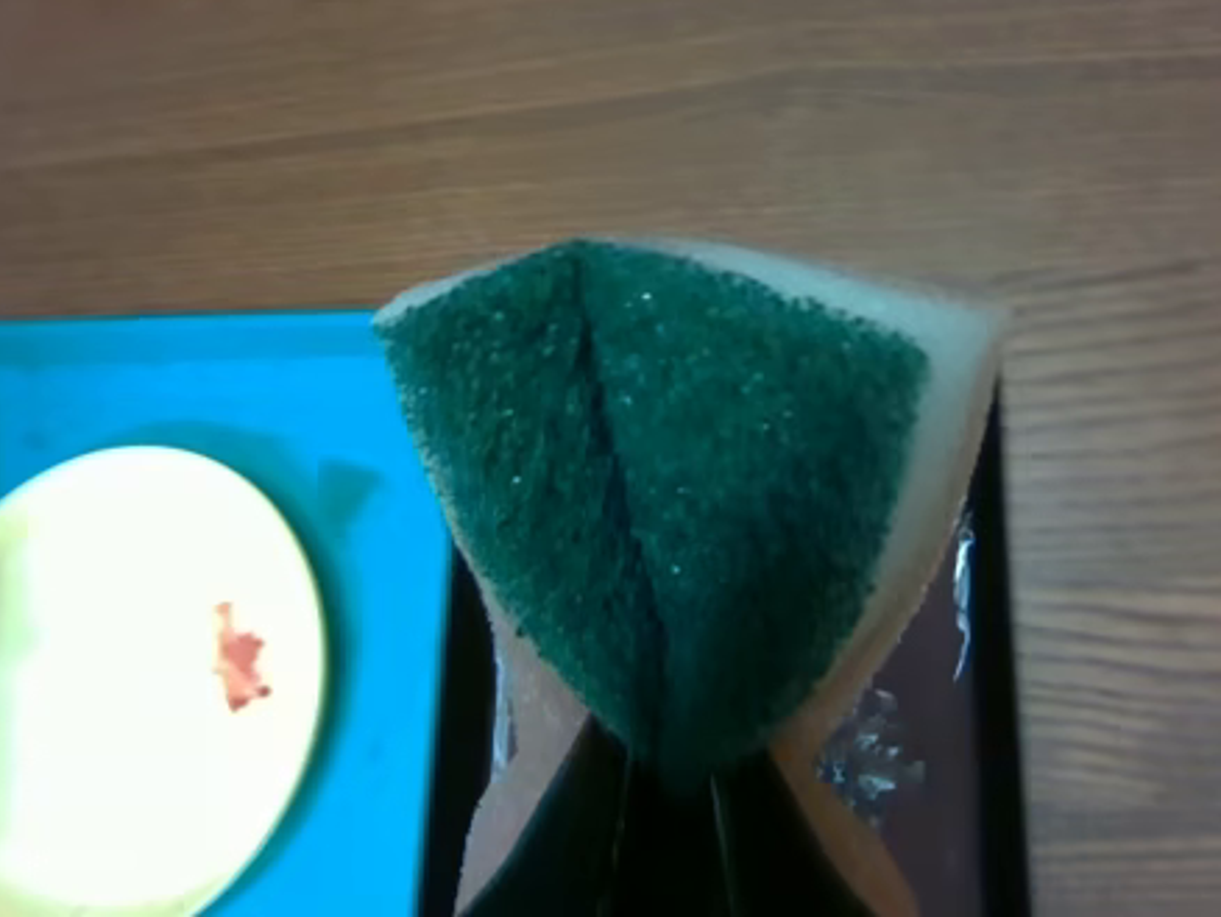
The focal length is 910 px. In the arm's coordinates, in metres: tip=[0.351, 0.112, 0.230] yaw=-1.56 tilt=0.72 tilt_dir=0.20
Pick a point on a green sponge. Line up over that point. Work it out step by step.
Green sponge: pixel (662, 483)
Where the gripper would land: (777, 692)
Offset right in the image ≈ 0.003 m
Offset up in the image ≈ 0.024 m
Image right, in the arm's axes = (cos(yaw), sin(yaw)) = (cos(-1.56), sin(-1.56)) = (0.011, -1.000)
Image up, in the arm's axes = (-sin(yaw), cos(yaw)) = (1.000, 0.011)
Move = offset right * image right + offset up * image up = 0.003 * (0.011, -1.000) + 0.024 * (1.000, 0.011) = (0.024, -0.003) m
Target = tip + move = (0.351, 0.112) + (0.024, -0.003) = (0.375, 0.109) m
Length of the move = sqrt(0.024^2 + (-0.003)^2) = 0.024 m
Lined up before moving (within 0.02 m)? 0.024 >= 0.02, so no
